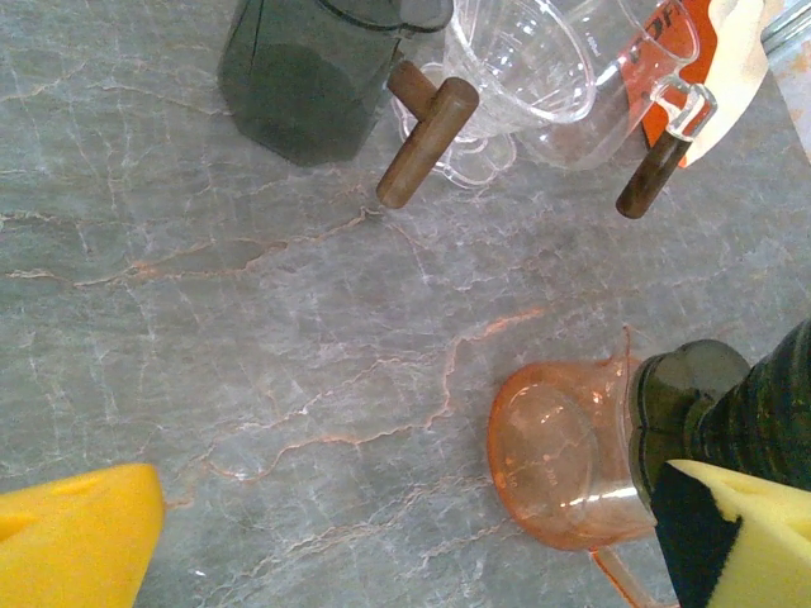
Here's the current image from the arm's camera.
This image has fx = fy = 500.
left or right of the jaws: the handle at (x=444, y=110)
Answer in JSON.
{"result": "right"}
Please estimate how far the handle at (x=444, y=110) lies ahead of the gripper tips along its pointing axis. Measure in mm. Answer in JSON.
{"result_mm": 175}
